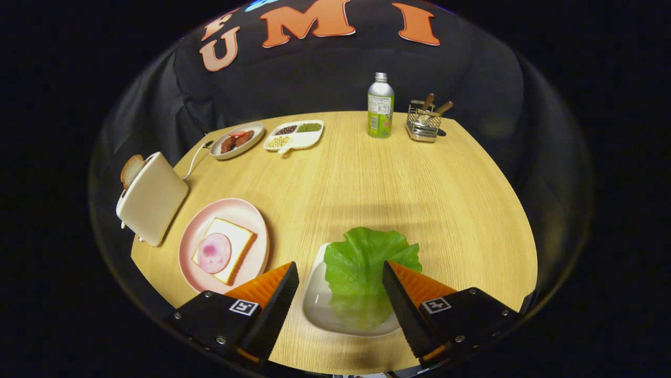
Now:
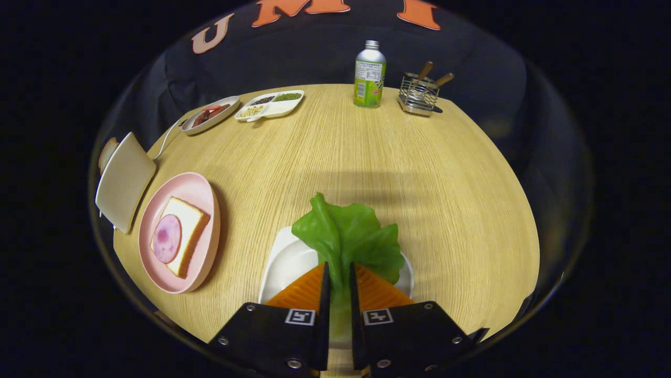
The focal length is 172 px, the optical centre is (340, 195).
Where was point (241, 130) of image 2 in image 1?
[271, 160]
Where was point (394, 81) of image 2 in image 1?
[401, 106]
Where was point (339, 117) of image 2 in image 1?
[357, 149]
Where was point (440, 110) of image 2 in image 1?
[443, 133]
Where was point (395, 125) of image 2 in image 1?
[404, 155]
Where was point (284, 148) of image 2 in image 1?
[314, 179]
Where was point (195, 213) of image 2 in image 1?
[244, 233]
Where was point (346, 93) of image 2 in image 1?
[360, 123]
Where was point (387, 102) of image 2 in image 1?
[397, 130]
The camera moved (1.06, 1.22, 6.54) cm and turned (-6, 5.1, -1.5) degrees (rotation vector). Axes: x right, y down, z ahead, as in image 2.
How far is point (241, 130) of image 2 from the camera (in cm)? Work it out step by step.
Match in image 1: (271, 160)
Lens distortion: too large to triangulate
Depth ~ 28.8 cm
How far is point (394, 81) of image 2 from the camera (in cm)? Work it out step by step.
Match in image 1: (401, 106)
Lens distortion: too large to triangulate
Depth ~ 46.8 cm
